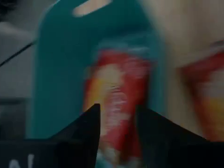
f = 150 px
State the distance between the gripper fingertips and the falling popcorn bag near x=117, y=98. Use m.
Approx. 0.089 metres.
